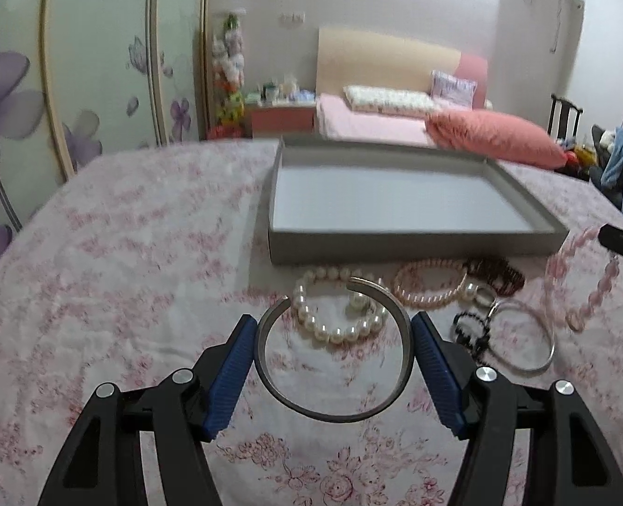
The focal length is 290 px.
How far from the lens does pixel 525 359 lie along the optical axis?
157mm

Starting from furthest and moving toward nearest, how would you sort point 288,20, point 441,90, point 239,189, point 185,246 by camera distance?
point 441,90 > point 288,20 > point 239,189 > point 185,246

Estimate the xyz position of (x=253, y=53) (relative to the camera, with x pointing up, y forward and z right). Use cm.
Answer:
(149.5, 175.9, -47.2)

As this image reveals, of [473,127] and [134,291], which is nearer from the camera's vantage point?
[134,291]

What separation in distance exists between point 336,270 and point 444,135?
1.403m

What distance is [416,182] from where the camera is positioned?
1.129 feet

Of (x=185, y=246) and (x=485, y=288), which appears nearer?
(x=485, y=288)

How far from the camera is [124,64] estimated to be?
0.848m

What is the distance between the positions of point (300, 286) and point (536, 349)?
0.192 metres

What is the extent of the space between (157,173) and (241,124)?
5.887ft

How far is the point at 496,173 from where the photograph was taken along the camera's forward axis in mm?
362

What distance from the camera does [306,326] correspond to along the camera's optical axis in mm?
185

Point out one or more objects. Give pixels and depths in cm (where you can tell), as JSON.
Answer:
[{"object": "dark red bead bracelet", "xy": [498, 273]}, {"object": "pink pearl strand", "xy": [429, 287]}, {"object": "silver open bangle", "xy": [335, 413]}, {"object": "pink floral cloth", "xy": [103, 268], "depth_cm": 21.3}, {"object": "empty grey tray", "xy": [405, 250], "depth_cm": 22.0}, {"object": "black bead bracelet", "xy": [470, 331]}]

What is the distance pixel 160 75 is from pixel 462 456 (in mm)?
1708

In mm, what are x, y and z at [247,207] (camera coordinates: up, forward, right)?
(47, 289, -66)

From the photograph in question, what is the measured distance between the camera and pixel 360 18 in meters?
1.600

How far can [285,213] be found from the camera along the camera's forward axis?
27.9 centimetres

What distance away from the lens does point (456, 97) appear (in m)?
1.814
